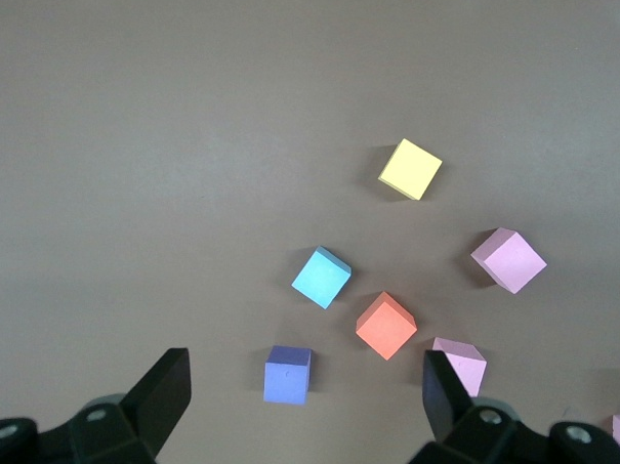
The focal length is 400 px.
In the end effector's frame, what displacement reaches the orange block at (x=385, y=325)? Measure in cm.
It's 8.6 centimetres to the right, 11.4 centimetres down and 38.0 centimetres forward in the gripper's frame.
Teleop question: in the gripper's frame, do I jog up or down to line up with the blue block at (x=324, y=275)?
In the gripper's frame, pointing straight at the blue block at (x=324, y=275) requires the gripper to move down.
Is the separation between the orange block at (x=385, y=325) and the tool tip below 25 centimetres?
No.
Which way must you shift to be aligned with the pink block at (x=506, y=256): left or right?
Right, judging by the image.
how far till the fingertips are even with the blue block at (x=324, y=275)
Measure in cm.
38.6 centimetres along the approach axis.
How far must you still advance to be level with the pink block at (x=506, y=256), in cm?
Close to 37.2 centimetres.
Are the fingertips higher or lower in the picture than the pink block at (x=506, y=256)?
In the picture, the fingertips appear lower than the pink block at (x=506, y=256).
